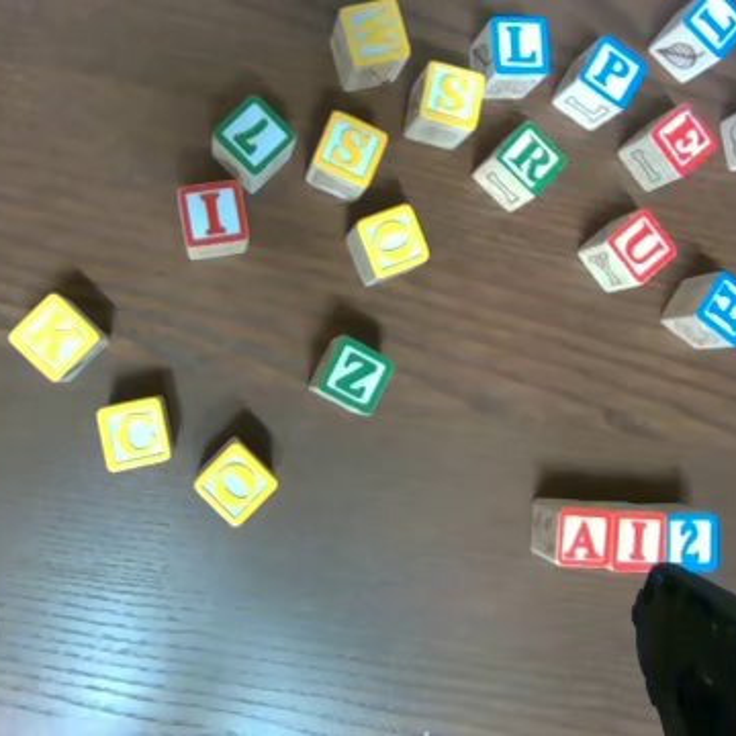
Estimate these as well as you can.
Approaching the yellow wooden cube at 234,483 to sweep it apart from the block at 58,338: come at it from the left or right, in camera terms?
Left.
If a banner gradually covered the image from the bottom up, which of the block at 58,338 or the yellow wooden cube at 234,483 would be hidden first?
The yellow wooden cube.
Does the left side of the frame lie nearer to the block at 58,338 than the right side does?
Yes.
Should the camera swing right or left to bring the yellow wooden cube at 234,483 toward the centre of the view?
Left.
